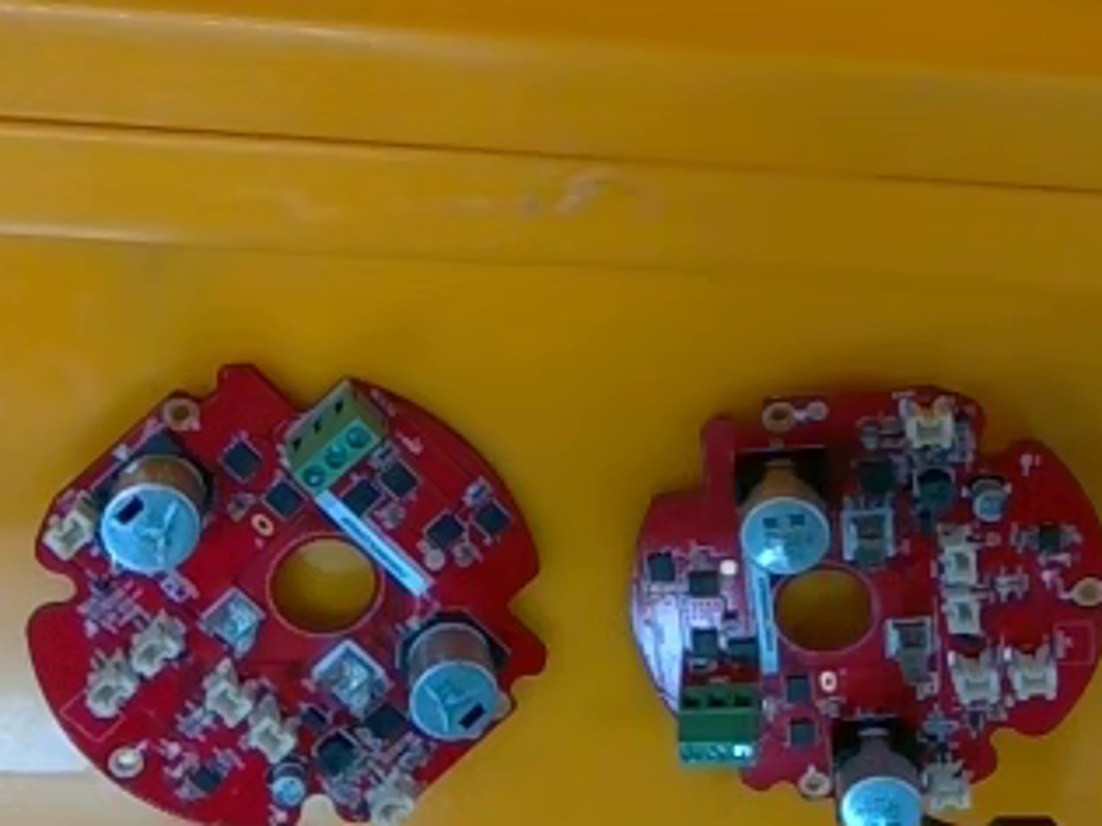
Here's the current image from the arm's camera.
1. gripper aperture needed for the circuit board @ (176, 645) in cm? Just the number.
9.1
2. What's the range from the camera to the circuit board @ (176, 645) in cm? Just the number.
25.0
